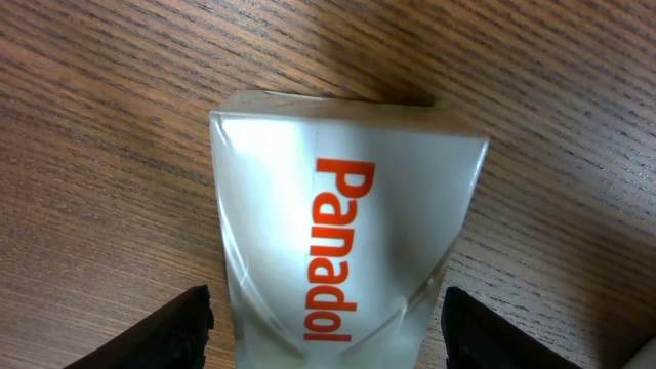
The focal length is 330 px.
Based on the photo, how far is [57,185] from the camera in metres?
0.098

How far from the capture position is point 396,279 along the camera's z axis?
0.073 metres

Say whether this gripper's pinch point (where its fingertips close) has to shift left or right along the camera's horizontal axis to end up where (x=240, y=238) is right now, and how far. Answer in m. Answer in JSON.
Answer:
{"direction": "left", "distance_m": 0.017}

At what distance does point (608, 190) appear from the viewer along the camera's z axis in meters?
0.091

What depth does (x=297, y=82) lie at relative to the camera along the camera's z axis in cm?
8.1

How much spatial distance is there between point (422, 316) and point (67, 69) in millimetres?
106

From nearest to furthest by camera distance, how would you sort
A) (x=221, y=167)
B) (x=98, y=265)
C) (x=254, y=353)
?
1. (x=221, y=167)
2. (x=254, y=353)
3. (x=98, y=265)

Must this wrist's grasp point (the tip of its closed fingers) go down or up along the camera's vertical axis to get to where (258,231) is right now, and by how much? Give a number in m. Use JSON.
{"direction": "up", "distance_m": 0.024}

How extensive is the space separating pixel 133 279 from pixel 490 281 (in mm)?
120

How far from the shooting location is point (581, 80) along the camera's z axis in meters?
0.078

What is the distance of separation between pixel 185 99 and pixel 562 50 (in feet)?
0.299

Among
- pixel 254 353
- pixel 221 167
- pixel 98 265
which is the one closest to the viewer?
pixel 221 167

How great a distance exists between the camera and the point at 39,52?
0.081 m

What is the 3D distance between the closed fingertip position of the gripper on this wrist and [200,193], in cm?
4.8

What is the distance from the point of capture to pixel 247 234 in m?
0.068

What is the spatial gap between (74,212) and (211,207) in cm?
4.4

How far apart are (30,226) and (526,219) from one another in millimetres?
153

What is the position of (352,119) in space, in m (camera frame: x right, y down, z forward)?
(0.004, -0.012, 0.060)

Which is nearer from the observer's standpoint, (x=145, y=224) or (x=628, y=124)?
(x=628, y=124)

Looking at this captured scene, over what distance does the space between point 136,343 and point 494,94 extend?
9.4cm

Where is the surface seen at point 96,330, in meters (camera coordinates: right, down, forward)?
(-0.090, 0.056, 0.127)

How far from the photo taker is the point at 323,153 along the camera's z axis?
61 millimetres

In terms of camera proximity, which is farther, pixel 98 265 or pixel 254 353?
pixel 98 265

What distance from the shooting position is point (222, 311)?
0.119 meters

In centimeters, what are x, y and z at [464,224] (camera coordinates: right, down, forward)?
(4.0, 1.2, 9.8)

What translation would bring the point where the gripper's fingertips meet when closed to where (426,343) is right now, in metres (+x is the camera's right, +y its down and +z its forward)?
(0.037, 0.025, 0.027)
